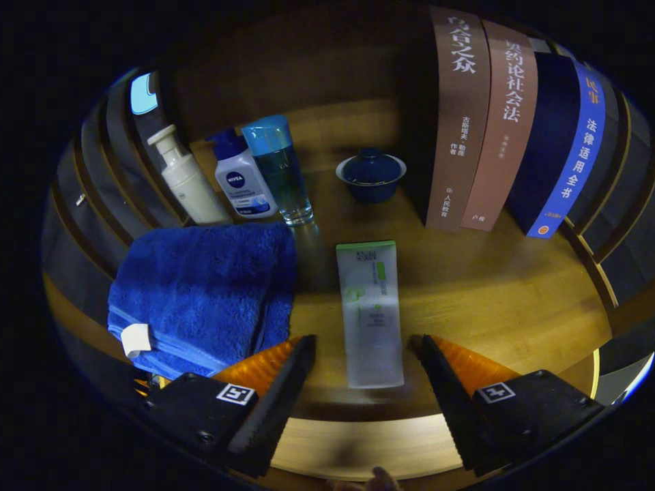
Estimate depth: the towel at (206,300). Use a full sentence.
The picture puts the towel at (206,300) at a depth of 13.3 cm.

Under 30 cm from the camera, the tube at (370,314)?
yes

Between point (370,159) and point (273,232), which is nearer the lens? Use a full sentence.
For point (273,232) versus point (370,159), closer to the camera is point (273,232).

